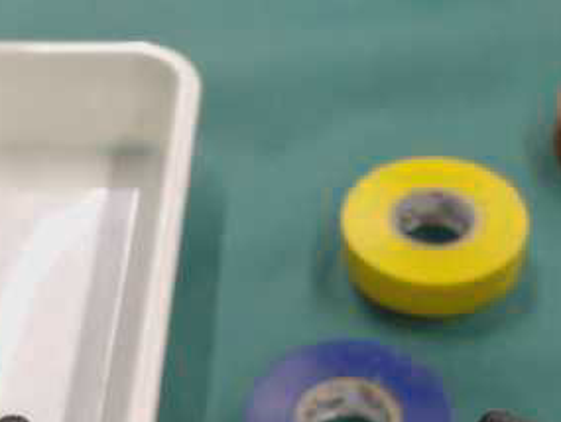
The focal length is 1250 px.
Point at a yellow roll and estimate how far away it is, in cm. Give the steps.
Pixel: (436, 229)
Edges: (345, 237), (524, 237)
Span in pixels = 524 - 345 = 179 px
True span ~ 7.1 cm
Depth = focal length * true span / span in pixels = 1250 * 7.1 / 179 = 49.6 cm
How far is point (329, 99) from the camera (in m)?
0.587
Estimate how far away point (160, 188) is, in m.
0.504
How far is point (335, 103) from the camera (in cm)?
58.5
